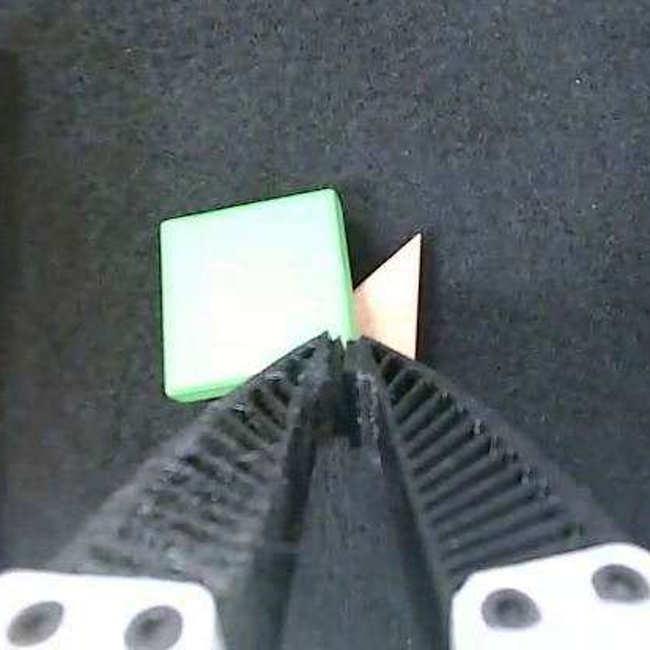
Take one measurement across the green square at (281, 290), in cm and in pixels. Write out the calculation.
Real size ≈ 3.6 cm
Endpoints: (161, 313), (349, 278)
Size in the image = √((349 − 161)² + (313 − 278)²) = 191 px
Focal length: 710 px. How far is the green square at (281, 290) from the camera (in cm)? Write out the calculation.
Distance from the camera = focal length × real size ÷ size in the image = 710 × 3.6 ÷ 191 = 13.4 cm
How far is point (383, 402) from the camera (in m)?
0.109
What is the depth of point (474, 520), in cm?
8.6
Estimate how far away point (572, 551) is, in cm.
8.1
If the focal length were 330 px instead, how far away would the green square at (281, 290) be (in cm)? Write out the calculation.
Distance from the camera = focal length × real size ÷ size in the image = 330 × 3.6 ÷ 191 = 6.2 cm
